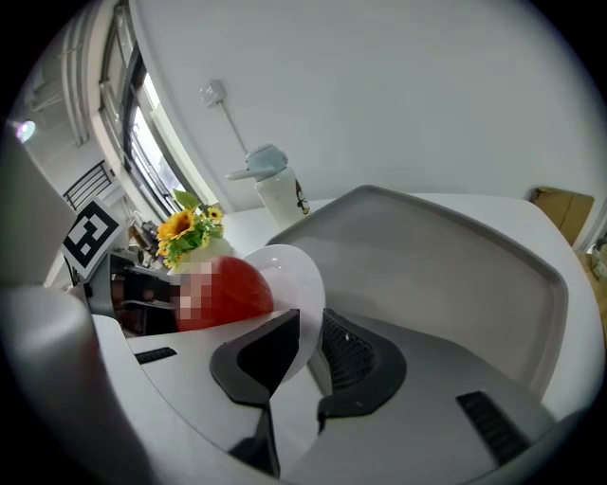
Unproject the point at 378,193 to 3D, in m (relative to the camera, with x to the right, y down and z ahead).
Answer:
(0.144, -0.096, 0.265)

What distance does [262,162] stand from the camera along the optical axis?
8.60 inches

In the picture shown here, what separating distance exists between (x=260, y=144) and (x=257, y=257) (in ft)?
1.583

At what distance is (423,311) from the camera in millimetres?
108

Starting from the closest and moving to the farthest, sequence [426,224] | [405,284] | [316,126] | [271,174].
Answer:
[405,284]
[426,224]
[271,174]
[316,126]

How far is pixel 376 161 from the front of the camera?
36.7cm

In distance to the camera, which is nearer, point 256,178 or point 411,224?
point 411,224

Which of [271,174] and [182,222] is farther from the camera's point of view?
[182,222]

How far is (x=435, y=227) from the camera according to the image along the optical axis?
0.528 feet

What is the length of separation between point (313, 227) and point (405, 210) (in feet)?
0.535

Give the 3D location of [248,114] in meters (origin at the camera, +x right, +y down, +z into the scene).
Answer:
(-0.201, -0.436, 0.376)

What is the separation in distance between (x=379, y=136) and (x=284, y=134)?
29.4cm

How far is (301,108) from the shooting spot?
328 millimetres

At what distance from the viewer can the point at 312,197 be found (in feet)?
1.758

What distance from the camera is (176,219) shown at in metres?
0.259

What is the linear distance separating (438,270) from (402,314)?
6.7 cm

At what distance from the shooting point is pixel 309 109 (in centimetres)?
32.4
